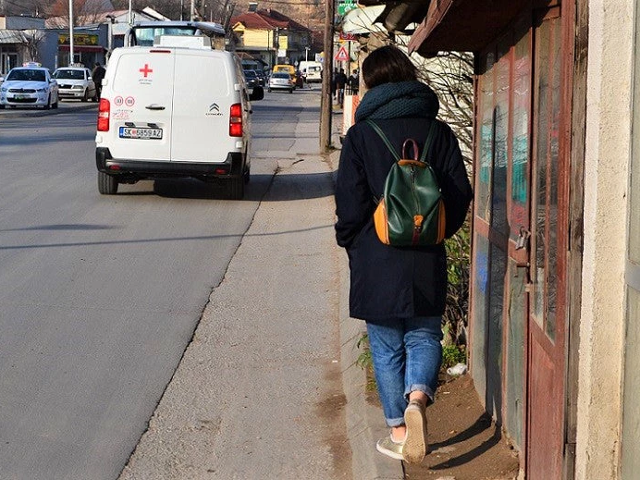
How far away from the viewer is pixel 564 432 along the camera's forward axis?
3.57 meters

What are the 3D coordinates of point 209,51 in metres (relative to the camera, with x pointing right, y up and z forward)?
(-1.48, 2.53, 14.92)

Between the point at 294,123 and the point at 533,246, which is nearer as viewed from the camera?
the point at 533,246

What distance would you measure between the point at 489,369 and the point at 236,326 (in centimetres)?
318

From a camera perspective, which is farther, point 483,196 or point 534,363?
point 483,196

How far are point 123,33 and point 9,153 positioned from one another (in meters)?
58.8

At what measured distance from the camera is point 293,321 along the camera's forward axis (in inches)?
336

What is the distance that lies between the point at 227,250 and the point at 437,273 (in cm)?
704

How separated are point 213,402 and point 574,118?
344 cm

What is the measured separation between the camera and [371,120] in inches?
186

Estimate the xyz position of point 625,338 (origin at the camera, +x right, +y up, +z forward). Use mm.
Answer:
(860, -278, 3169)

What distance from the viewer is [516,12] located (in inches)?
185

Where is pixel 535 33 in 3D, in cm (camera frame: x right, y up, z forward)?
(82, 79, 430)

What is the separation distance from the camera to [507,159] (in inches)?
196

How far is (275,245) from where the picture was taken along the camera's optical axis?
39.8ft

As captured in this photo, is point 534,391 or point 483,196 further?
point 483,196

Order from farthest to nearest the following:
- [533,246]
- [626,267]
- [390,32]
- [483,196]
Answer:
[390,32]
[483,196]
[533,246]
[626,267]

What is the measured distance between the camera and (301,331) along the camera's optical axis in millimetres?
8203

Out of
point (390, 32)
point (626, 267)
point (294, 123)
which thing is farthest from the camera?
point (294, 123)

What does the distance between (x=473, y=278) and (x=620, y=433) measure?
284 cm

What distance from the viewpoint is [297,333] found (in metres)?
8.14

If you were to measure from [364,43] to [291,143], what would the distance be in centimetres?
1443

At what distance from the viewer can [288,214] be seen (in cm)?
1479
